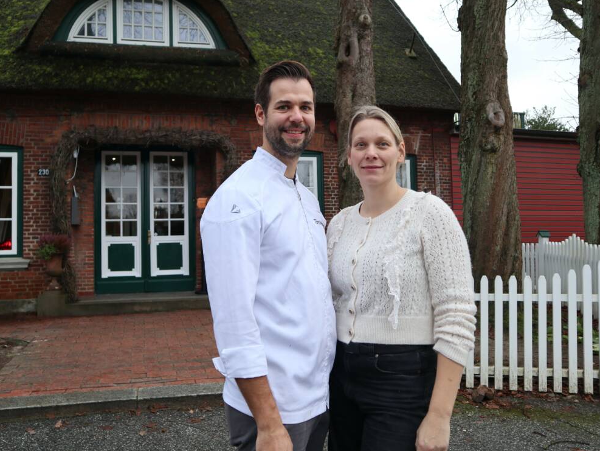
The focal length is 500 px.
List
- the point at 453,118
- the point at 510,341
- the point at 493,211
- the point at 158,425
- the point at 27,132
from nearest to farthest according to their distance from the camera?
the point at 158,425
the point at 510,341
the point at 493,211
the point at 27,132
the point at 453,118

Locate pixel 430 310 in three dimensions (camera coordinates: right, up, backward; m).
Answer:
(0.47, -0.31, -1.80)

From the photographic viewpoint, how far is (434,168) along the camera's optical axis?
38.6 ft

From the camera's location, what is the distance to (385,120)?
195cm

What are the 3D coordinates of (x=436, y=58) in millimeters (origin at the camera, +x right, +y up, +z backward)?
(3633, 4445, -13252)

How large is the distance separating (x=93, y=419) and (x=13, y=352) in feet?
9.79

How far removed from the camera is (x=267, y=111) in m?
1.91

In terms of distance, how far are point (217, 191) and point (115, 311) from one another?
8.36m

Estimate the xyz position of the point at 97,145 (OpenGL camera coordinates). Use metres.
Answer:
(-4.00, 1.59, -9.82)

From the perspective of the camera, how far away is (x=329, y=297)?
188 centimetres

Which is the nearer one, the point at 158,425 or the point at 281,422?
the point at 281,422

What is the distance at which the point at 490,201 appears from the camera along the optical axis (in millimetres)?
6768

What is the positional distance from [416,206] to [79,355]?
567 cm

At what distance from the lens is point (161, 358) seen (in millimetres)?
6026

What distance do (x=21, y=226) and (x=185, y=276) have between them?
326cm

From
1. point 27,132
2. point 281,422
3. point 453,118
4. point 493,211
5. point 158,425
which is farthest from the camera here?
point 453,118

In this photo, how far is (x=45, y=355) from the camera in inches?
245

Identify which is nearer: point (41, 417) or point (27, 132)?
point (41, 417)

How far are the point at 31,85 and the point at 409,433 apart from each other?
31.5 ft

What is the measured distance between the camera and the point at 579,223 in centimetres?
1414

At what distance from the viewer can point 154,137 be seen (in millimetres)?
9735

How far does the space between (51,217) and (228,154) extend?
3.56 m

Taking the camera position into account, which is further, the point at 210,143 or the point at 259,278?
the point at 210,143
